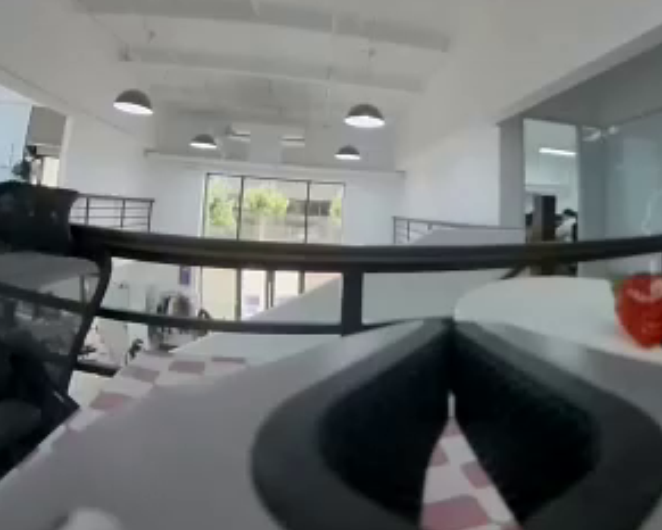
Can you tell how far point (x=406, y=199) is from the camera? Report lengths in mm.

5873 mm.

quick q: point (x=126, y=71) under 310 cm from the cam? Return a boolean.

False

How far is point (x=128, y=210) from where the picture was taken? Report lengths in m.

6.147 m.

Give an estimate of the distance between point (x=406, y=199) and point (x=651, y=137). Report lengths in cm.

401.4 cm.

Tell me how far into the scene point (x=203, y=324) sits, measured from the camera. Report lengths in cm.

100.4 cm.

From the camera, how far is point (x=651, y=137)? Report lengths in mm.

2692 mm.

